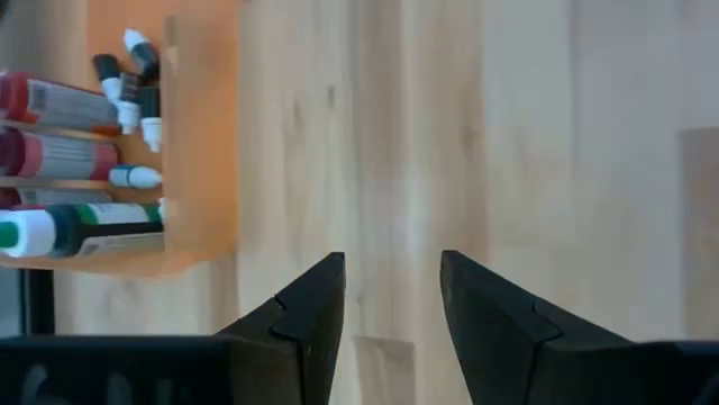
1. sideways + vertical offset from gripper axis to the orange tray located at <202, 134>
11.2 centimetres left, 1.9 centimetres up.
2. Moving forward 10 centimetres along where it's aimed, does the hand stay short of the orange tray located at <202, 134>?
Yes.
